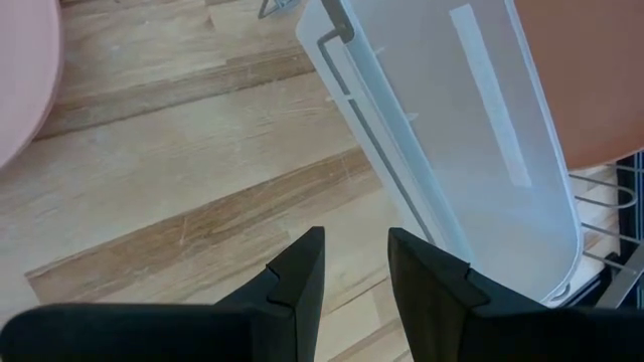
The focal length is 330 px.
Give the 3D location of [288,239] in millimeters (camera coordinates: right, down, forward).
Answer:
(-30, 46, 266)

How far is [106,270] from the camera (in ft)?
0.69

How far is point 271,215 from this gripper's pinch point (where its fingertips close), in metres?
0.16

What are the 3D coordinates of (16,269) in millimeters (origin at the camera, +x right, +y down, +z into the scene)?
(-183, 51, 191)

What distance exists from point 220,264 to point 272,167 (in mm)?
83

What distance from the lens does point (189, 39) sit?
0.22 m

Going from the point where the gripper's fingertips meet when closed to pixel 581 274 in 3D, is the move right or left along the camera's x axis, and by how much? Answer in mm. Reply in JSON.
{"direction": "right", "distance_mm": 363}

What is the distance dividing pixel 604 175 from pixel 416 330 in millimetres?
539

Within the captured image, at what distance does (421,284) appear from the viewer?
0.07 metres

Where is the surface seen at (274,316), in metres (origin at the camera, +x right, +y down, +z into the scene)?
(-0.007, 0.019, 0.047)

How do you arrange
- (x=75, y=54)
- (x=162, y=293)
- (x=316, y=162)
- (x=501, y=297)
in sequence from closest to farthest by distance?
(x=501, y=297) < (x=75, y=54) < (x=162, y=293) < (x=316, y=162)

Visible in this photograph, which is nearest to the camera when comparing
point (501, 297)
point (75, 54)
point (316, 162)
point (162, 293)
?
point (501, 297)

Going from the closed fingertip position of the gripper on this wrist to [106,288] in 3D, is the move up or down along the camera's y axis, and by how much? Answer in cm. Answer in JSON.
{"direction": "down", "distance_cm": 5.0}

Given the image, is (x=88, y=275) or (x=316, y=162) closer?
(x=88, y=275)

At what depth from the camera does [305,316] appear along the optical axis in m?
0.07

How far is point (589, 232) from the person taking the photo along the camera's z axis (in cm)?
46.5

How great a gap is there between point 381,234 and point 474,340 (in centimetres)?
25.6

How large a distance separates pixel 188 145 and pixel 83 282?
0.360ft

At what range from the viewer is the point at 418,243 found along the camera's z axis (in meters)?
0.09

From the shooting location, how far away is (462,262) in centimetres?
7.5

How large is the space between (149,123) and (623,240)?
0.66m

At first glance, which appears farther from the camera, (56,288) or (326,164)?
(326,164)

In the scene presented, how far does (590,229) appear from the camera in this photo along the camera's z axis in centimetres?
46.4

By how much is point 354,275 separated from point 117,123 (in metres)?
0.22

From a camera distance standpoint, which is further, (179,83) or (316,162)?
(316,162)

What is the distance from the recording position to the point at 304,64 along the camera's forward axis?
255 mm

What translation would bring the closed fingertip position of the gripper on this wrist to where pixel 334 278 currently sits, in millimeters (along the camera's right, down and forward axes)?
(-2, 65, 181)
